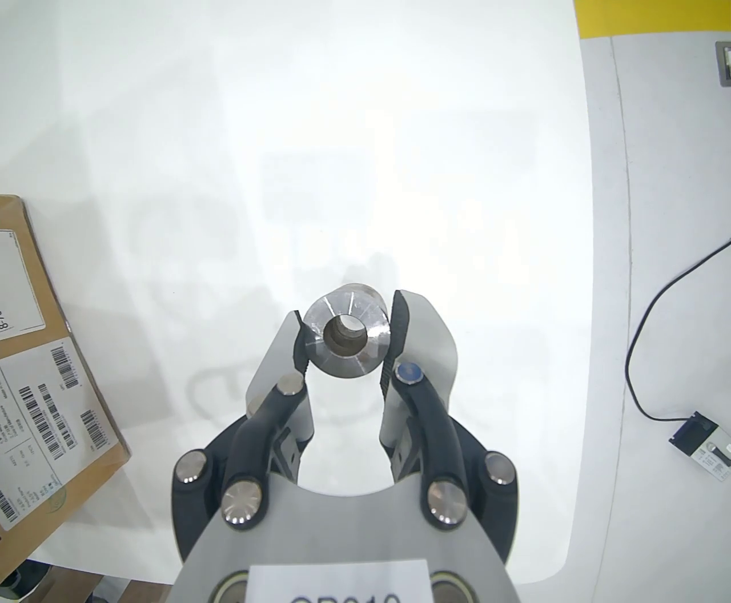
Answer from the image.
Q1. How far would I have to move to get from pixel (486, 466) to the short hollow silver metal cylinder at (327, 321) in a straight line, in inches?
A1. around 2.9in

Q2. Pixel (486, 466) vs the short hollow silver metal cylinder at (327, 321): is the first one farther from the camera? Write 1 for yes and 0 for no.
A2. 0

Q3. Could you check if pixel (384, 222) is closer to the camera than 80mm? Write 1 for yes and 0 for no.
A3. 0

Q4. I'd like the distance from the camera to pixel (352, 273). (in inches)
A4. around 7.1in

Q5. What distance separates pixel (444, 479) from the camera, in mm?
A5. around 62mm

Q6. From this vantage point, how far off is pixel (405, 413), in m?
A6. around 0.083m

